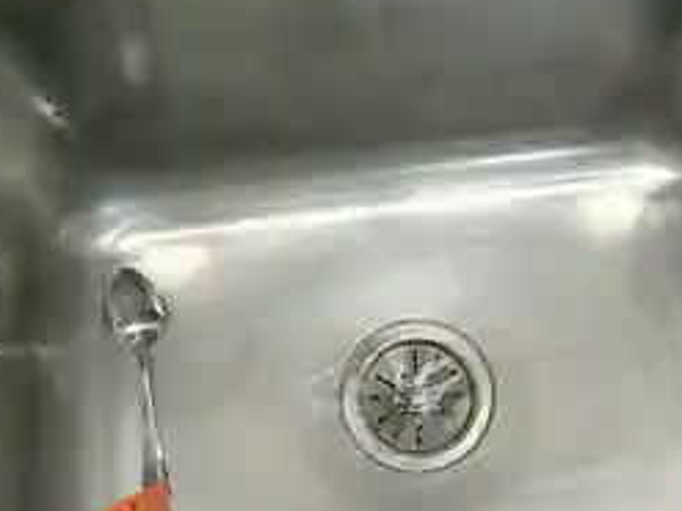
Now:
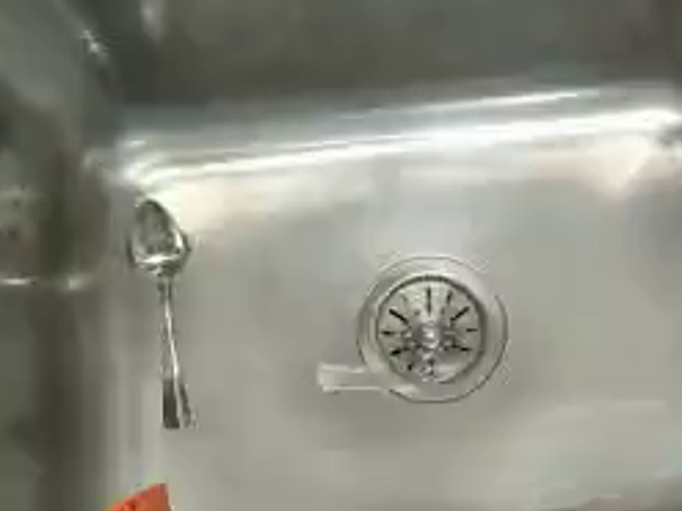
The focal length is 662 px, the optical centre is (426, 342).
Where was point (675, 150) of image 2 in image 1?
[666, 209]
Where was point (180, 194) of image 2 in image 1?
[159, 260]
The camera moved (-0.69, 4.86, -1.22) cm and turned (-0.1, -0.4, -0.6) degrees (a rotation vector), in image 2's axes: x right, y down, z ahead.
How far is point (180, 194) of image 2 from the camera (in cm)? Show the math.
Match in image 1: (159, 260)
Lens distortion: small
Without the rotation = (159, 260) rotated by (0.1, 0.4, 0.6) degrees = (165, 256)
Shift in y = 256 - 194 = 62 px
Pixels from centre = 256 - 342 = -86 px
Depth = (focal length * move down - pixels from centre * move ahead) / shift = (662 * 4.86 - (-86) * (-1.22)) / 62 = (3217.32 - 104.92) / 62 = 3112.4 / 62 = 50.2 cm
